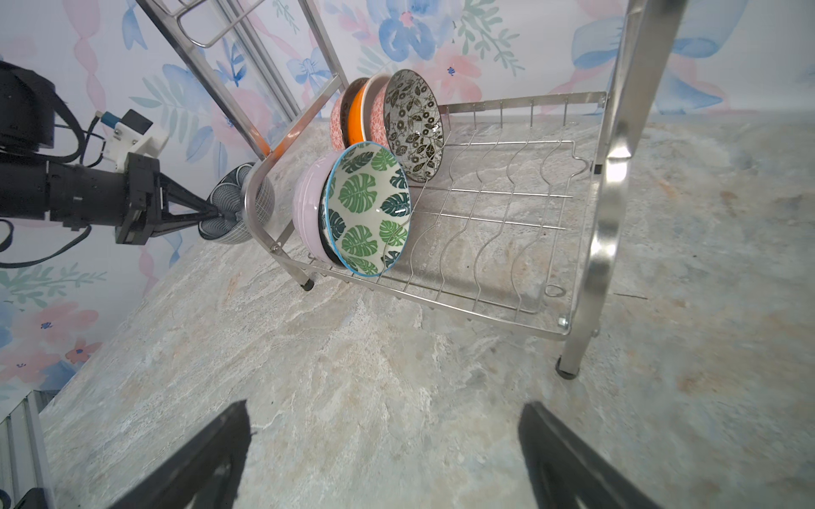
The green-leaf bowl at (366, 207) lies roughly 261 millimetres from the fingertips.
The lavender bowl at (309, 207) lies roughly 193 millimetres from the fingertips.
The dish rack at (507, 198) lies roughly 329 millimetres from the fingertips.
